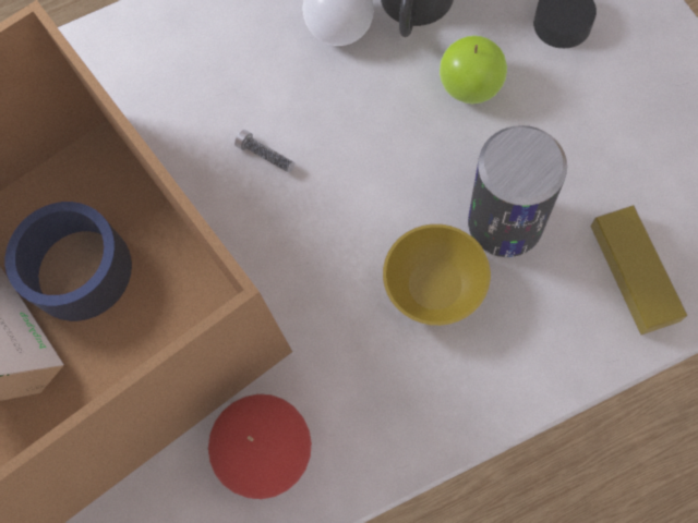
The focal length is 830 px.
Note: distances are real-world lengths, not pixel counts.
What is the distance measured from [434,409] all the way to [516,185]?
198mm

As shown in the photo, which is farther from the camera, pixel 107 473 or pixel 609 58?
pixel 609 58

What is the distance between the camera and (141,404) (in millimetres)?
568

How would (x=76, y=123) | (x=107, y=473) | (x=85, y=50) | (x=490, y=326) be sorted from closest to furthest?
(x=107, y=473), (x=490, y=326), (x=76, y=123), (x=85, y=50)

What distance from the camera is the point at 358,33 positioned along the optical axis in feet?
2.52

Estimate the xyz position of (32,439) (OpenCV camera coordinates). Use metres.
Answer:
(-0.264, 0.149, 0.690)

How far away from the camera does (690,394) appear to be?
129.0cm

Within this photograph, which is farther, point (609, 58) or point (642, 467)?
point (642, 467)

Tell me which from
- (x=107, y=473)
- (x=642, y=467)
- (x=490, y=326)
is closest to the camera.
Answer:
(x=107, y=473)

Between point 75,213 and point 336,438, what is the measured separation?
293 millimetres

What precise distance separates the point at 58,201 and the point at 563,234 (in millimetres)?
458

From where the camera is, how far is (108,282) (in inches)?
27.37

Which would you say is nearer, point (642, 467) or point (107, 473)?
point (107, 473)

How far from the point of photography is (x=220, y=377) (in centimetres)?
63.3

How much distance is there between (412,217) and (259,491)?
0.898 feet

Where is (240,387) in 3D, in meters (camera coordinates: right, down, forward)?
(-0.090, 0.105, 0.687)

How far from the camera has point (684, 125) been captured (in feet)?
2.46

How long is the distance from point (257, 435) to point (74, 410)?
0.610 feet

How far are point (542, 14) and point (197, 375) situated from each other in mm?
463

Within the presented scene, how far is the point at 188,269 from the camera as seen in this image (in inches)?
28.84

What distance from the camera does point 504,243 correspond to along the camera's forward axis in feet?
2.25

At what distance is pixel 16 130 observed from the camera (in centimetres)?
72.2

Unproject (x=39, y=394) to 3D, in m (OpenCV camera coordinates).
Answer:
(-0.263, 0.113, 0.703)
